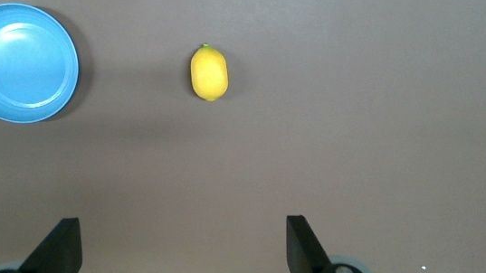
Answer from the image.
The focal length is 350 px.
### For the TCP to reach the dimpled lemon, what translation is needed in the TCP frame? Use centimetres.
1.6 cm to the right, 6.3 cm up, 38.2 cm forward.

